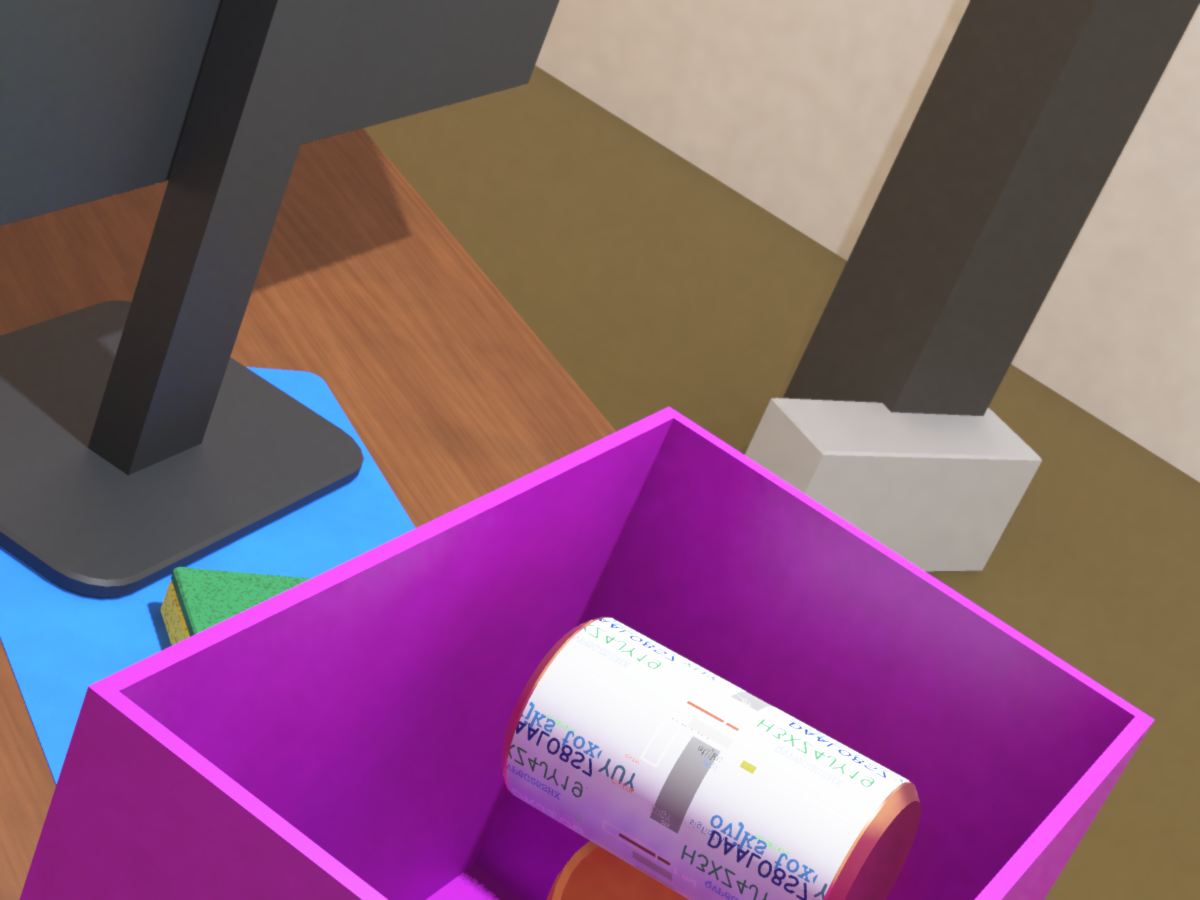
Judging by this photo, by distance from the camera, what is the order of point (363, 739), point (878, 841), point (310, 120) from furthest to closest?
point (310, 120)
point (363, 739)
point (878, 841)

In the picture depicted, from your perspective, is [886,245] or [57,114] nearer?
[57,114]

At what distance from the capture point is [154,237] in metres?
0.974

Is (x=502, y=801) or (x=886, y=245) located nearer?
(x=502, y=801)

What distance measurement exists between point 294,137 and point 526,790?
0.385 m

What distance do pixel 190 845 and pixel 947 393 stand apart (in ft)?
8.987

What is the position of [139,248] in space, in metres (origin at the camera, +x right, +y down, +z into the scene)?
(-0.256, -0.112, 1.235)

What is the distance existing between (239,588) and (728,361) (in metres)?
2.717

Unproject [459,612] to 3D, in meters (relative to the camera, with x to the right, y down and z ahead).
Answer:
(-0.045, 0.053, 0.717)

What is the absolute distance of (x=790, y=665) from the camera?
0.790 metres

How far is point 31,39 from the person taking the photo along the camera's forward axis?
32.63 inches

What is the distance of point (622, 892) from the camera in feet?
2.465

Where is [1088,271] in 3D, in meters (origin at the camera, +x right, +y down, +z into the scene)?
(0.872, -0.319, 3.962)

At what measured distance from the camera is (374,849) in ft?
2.547

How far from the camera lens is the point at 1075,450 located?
12.633ft

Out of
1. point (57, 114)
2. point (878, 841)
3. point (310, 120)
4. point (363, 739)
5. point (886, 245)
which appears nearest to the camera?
point (878, 841)

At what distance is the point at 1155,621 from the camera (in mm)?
3402

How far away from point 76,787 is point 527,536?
0.212 meters

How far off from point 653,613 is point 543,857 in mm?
121

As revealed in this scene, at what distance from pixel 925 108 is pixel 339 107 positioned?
2170 millimetres

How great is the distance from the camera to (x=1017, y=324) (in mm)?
3192

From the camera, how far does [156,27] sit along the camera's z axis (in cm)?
89.5

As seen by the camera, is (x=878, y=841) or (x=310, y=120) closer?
(x=878, y=841)
